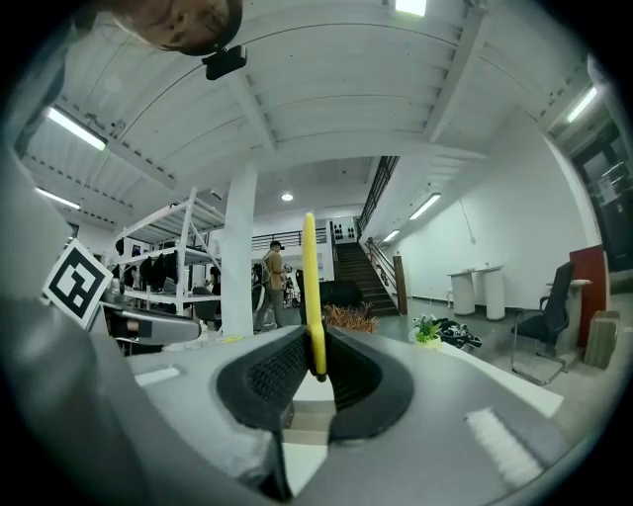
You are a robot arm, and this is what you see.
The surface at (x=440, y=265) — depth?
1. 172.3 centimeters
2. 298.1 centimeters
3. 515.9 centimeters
2
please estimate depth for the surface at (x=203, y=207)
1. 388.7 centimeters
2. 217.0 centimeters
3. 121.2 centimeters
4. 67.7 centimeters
3
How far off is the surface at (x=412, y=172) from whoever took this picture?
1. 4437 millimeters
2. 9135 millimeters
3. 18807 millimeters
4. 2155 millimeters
4
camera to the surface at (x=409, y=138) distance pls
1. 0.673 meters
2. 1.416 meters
2
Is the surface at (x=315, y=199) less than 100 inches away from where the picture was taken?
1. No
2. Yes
1
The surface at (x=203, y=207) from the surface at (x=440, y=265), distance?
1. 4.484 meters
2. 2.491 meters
1
